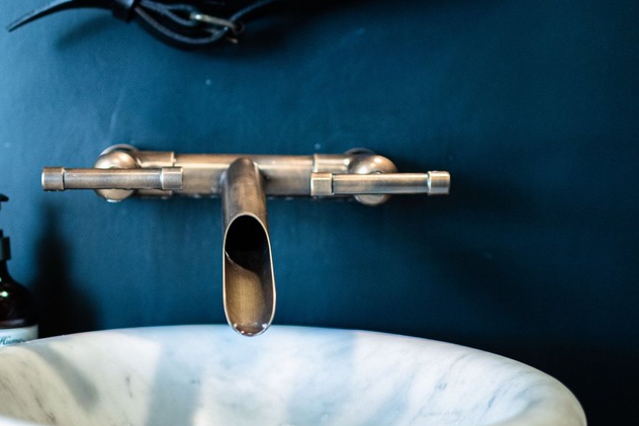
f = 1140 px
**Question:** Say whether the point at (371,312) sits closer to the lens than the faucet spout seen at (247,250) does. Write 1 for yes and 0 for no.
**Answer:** 0

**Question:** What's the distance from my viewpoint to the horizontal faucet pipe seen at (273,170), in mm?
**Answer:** 986 mm

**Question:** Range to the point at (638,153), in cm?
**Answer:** 109.4 cm

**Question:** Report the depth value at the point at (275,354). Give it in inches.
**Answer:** 37.4 in

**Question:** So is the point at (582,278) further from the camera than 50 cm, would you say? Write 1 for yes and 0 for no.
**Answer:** 1

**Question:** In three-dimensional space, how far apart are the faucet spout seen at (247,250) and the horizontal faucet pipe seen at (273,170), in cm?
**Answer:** 14.6 cm

